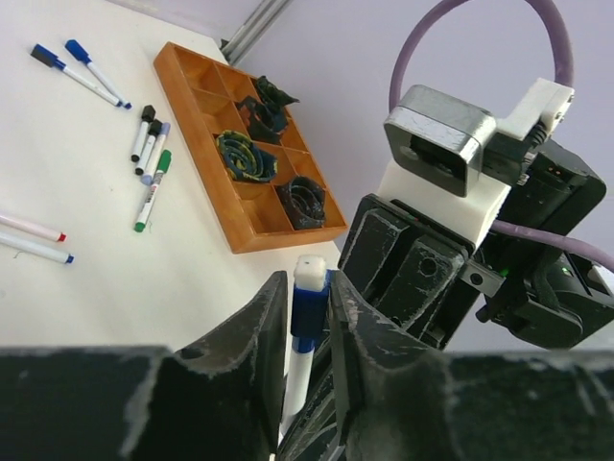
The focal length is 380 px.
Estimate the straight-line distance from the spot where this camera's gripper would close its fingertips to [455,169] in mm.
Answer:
78

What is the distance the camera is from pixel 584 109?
55.9 cm

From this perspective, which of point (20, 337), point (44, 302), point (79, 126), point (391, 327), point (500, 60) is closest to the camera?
point (391, 327)

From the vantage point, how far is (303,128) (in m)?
0.80

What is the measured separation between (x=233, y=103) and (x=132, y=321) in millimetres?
396

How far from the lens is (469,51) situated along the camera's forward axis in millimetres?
631

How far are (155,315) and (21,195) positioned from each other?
0.555 ft

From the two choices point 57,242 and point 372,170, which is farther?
point 372,170

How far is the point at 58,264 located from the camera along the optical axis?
34.2 centimetres

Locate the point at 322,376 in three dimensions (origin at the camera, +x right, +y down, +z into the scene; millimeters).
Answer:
(5, 72, 184)

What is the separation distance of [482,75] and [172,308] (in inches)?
23.70

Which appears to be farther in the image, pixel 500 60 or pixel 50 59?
pixel 500 60

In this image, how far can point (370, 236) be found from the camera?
184 mm

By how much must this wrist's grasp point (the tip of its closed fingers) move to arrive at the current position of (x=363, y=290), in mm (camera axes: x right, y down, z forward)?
(27, 11, 36)

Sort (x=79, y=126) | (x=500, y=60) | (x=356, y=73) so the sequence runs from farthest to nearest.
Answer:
(x=356, y=73)
(x=500, y=60)
(x=79, y=126)

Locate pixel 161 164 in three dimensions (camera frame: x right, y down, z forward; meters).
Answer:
(-0.199, -0.085, 0.490)

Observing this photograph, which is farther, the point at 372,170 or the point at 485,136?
the point at 372,170

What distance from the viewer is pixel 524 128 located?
5.94 inches

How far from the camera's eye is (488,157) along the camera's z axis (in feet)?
0.52

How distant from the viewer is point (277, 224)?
22.73 inches

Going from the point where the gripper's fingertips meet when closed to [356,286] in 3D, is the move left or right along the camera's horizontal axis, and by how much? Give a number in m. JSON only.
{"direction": "right", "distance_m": 0.024}

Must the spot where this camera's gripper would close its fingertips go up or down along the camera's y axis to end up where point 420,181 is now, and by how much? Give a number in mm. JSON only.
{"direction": "up", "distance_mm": 43}

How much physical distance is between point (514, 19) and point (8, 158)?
713 mm

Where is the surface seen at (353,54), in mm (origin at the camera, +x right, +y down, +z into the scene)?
(79, -341, 725)

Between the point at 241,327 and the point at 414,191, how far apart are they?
0.426 feet

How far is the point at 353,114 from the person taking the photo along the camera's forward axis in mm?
744

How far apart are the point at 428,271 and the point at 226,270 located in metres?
0.37
